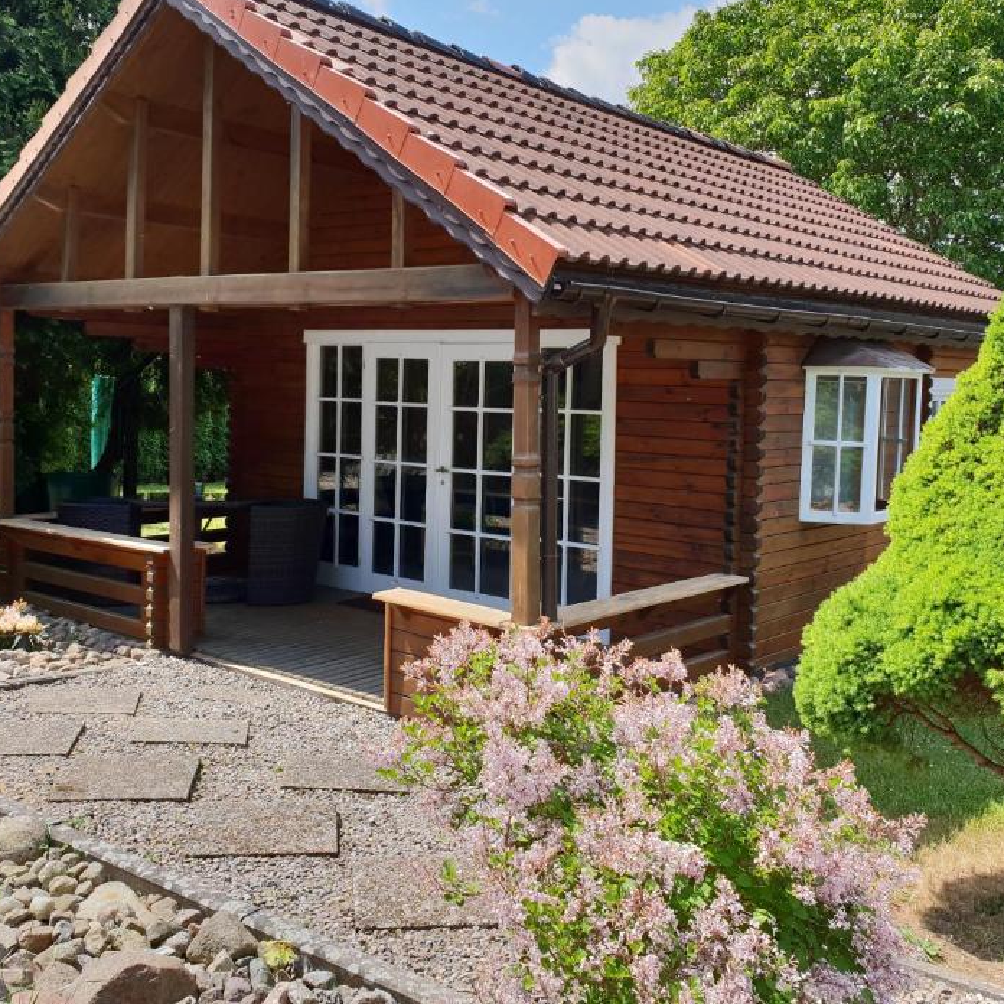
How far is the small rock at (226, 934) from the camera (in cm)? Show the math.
Edges: (187, 945), (258, 945)
Actual span ≈ 22.0 cm
Apparent span = 258 - 187 = 71 px
Focal length ≈ 1050 px
Depth = focal length · actual span / apparent span = 1050 · 22.0 / 71 = 325.4 cm
